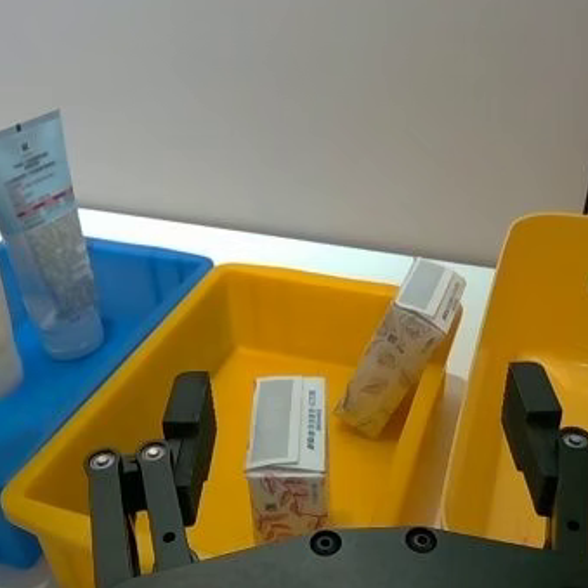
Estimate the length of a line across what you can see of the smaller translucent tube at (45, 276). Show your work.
True size ≈ 15.9 cm
Opposite edges: (14, 125), (62, 359)
Size in pixels = √((62 − 14)² + (359 − 125)²) = 239 px
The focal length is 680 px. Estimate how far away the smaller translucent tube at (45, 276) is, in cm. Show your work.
Depth = focal length × true size / size in pixels = 680 × 15.9 / 239 = 45.2 cm
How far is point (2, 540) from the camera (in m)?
0.351
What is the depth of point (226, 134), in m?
0.602
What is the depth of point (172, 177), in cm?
65.0
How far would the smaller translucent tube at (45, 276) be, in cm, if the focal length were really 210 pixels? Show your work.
Depth = focal length × true size / size in pixels = 210 × 15.9 / 239 = 14.0 cm
